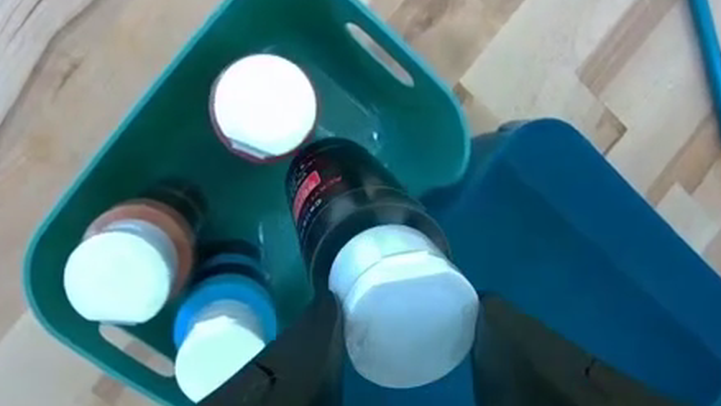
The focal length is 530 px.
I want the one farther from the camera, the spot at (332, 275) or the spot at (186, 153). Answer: The spot at (186, 153).
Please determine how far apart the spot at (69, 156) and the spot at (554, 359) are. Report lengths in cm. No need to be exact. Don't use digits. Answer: Twenty-two centimetres.
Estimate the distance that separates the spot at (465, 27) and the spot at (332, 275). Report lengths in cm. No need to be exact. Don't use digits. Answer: Eighteen centimetres.
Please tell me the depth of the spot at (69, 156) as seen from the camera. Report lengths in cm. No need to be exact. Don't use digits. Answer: Twenty-three centimetres.
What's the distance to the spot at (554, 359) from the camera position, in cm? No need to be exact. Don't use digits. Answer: Seven centimetres.
